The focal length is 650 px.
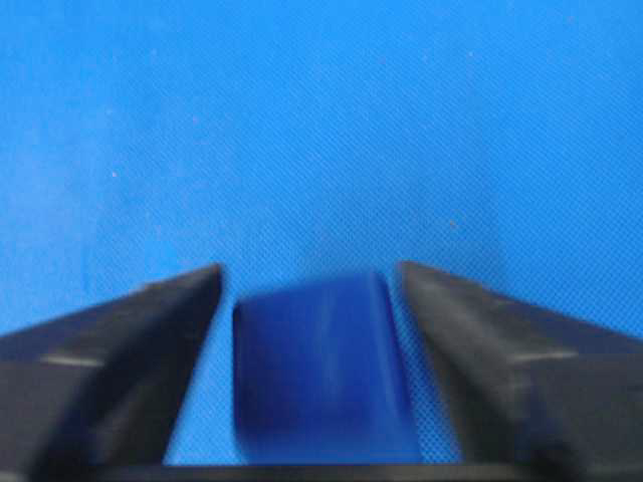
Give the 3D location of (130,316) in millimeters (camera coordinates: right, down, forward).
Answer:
(-31, 11, 109)

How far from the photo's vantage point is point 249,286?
20.6cm

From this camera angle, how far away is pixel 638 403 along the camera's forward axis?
7.8 centimetres

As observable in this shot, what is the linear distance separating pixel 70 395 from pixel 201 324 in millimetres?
62

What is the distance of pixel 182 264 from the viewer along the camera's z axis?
0.690ft

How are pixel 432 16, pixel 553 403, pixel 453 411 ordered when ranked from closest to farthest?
pixel 553 403, pixel 453 411, pixel 432 16

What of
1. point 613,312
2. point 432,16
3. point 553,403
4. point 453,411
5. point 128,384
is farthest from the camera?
point 432,16

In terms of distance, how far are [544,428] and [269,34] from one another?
18.5 cm

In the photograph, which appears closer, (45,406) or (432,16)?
(45,406)

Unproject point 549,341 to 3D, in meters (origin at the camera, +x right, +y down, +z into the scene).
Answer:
(0.033, 0.013, 0.094)

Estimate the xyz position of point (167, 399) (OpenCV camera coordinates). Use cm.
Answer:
(-2.9, 2.9, 12.5)

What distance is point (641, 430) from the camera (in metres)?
0.077

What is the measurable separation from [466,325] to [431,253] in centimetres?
9.5

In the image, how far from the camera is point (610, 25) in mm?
213

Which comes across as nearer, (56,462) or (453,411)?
(56,462)

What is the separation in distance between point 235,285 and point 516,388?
13.0cm

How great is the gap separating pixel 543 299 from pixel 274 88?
0.112 metres

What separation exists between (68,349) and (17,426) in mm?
17

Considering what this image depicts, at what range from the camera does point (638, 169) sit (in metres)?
0.198

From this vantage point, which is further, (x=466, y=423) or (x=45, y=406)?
(x=466, y=423)

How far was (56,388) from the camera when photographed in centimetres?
8.1

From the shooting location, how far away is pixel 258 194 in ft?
0.702

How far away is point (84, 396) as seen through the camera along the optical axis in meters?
0.085
